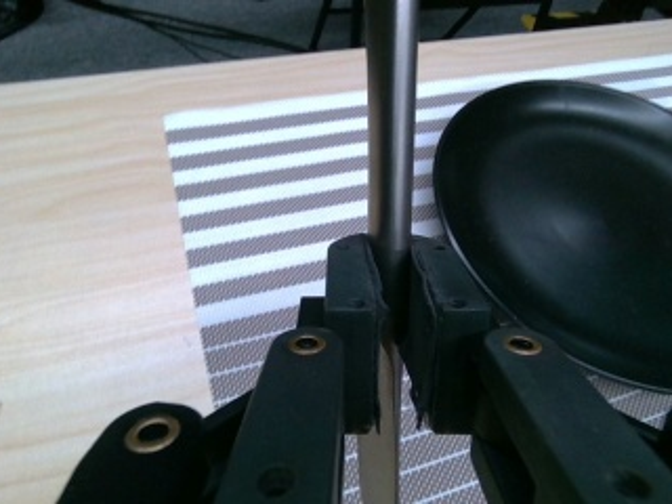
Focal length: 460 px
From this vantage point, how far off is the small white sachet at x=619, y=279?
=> This photo doesn't show any small white sachet.
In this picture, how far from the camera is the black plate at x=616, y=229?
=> 265 mm, roughly.
